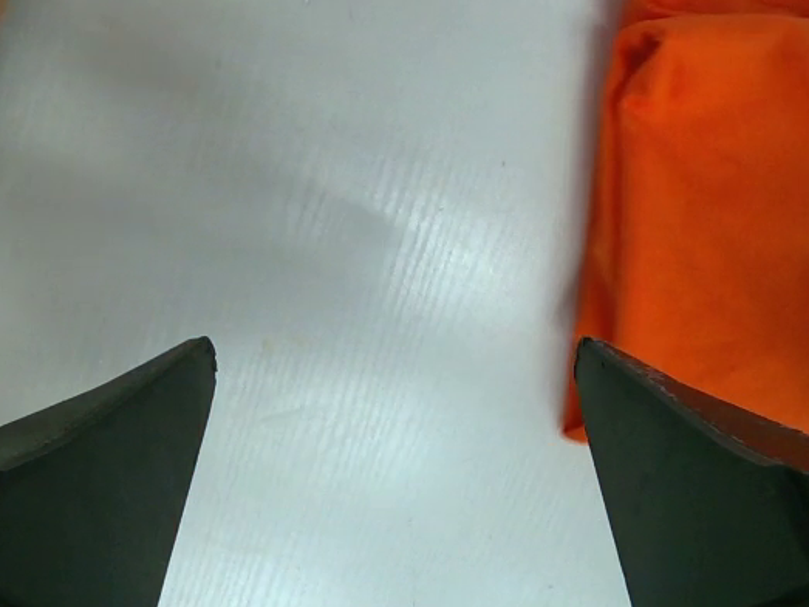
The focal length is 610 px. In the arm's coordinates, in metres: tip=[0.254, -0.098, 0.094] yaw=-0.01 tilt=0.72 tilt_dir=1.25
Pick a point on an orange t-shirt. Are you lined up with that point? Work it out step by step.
Orange t-shirt: at (737, 195)
Where the gripper would land, going straight down: (331, 280)
Gap right in the picture: about 0.171 m
Gap up in the picture: about 0.031 m
Picture right, in the arm's axes = (cos(yaw), sin(yaw)) = (cos(-0.01), sin(-0.01)) = (1.000, -0.010)
Picture up, in the arm's axes = (-sin(yaw), cos(yaw)) = (0.010, 1.000)
Move = gap right * picture right + gap up * picture up = 0.171 * (1.000, -0.010) + 0.031 * (0.010, 1.000) = (0.171, 0.029) m
Goal = tip + move = (0.254, -0.098) + (0.171, 0.029) = (0.425, -0.069) m
Distance to move = sqrt(0.171^2 + 0.029^2) = 0.173 m
Lined up (within 0.02 m)? 0.173 >= 0.02, so no
